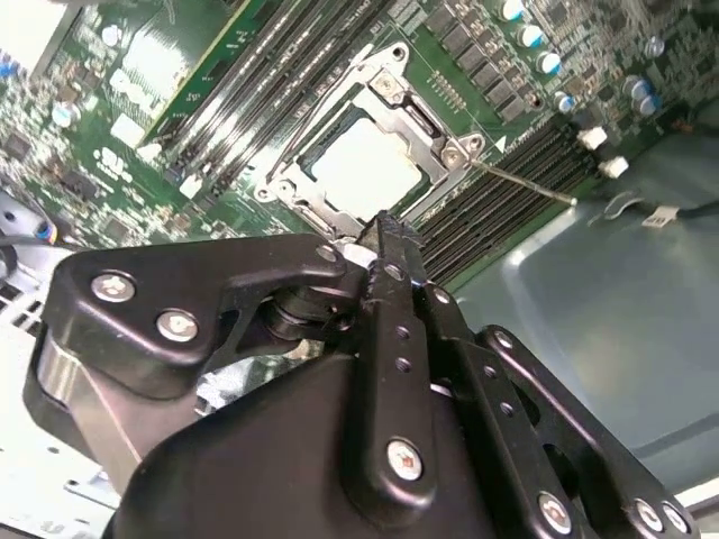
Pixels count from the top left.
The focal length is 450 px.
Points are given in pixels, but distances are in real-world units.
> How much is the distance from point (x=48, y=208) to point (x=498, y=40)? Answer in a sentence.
In the real scene, point (x=48, y=208) and point (x=498, y=40) are separated by 240 mm, point to point.
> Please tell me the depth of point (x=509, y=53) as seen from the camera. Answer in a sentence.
In camera coordinates, point (x=509, y=53) has a depth of 194 mm.
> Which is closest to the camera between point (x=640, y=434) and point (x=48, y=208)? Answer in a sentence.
When point (x=640, y=434) and point (x=48, y=208) are compared by distance to the camera, the closer is point (x=640, y=434).
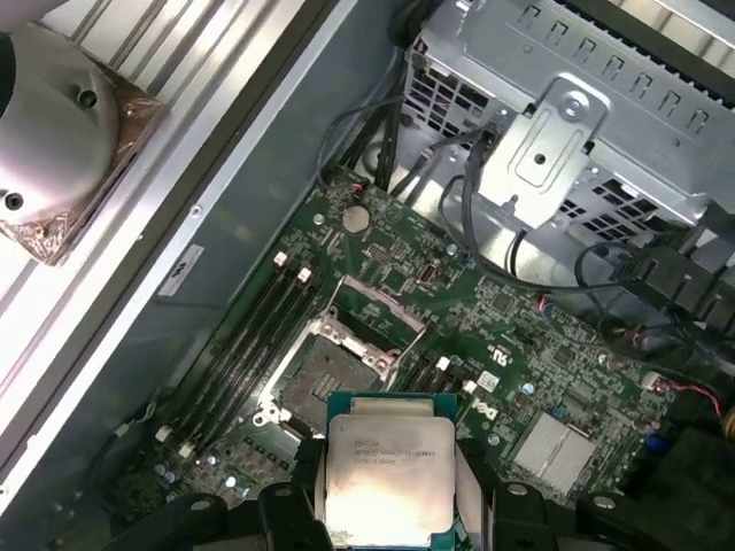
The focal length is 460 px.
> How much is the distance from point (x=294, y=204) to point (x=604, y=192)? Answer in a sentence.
In the real scene, point (x=294, y=204) and point (x=604, y=192) are separated by 207 mm, point to point.
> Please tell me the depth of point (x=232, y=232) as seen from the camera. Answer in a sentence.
In camera coordinates, point (x=232, y=232) has a depth of 256 mm.
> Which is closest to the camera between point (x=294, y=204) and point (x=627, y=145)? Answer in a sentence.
When point (x=294, y=204) and point (x=627, y=145) are compared by distance to the camera, the closer is point (x=627, y=145).
